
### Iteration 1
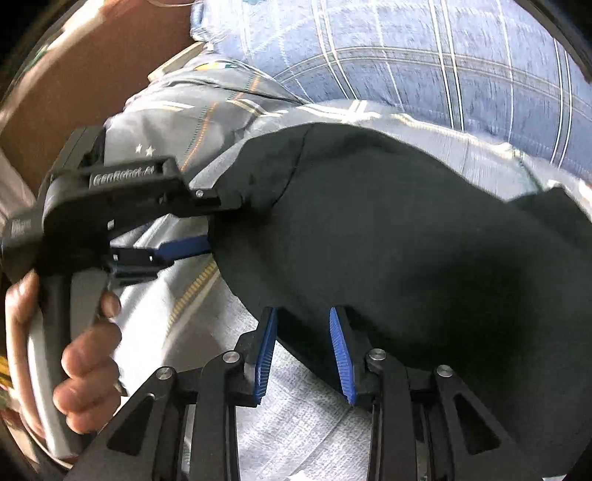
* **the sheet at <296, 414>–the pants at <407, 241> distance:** 121 millimeters.
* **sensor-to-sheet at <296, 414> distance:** 110 millimeters.
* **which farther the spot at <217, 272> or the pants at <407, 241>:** The spot at <217, 272>.

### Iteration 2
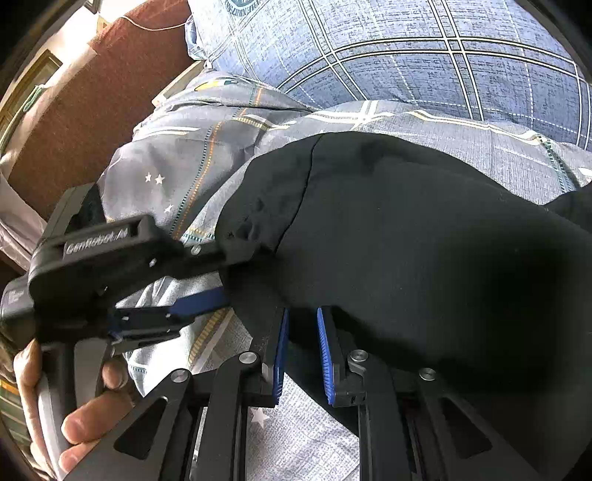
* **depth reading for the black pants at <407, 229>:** 112 millimeters.
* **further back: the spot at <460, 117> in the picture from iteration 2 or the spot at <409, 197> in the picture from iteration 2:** The spot at <460, 117> in the picture from iteration 2.
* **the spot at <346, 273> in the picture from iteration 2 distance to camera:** 122 millimeters.
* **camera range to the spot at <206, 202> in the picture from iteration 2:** 272 millimeters.
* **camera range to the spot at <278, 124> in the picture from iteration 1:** 275 millimeters.
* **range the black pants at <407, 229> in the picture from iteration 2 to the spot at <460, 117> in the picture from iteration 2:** 208 millimeters.
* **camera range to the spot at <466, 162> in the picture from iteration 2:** 133 millimeters.
